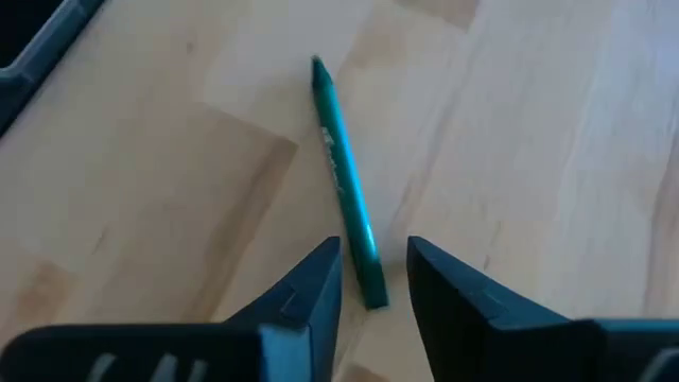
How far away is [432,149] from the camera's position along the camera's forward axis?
11.6 cm

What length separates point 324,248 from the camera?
0.307 feet

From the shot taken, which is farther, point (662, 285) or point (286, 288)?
point (662, 285)

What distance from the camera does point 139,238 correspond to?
10.7cm

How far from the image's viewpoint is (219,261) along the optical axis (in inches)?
4.18

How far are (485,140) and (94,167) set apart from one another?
131 mm

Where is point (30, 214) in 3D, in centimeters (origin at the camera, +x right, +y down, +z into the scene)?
(-10.0, 0.7, 10.8)

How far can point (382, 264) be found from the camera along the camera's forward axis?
0.107m

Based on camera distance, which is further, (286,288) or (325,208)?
(325,208)

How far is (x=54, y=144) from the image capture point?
113 mm

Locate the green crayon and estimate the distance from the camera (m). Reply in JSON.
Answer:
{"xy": [345, 180], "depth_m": 0.109}

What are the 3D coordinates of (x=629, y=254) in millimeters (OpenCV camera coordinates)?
(91, 20, 110)

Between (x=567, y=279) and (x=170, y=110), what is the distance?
0.141m

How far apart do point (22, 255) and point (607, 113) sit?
19.9 centimetres

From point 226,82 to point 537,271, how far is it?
0.121 meters

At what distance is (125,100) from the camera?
117mm

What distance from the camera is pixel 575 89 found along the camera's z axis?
0.123 metres
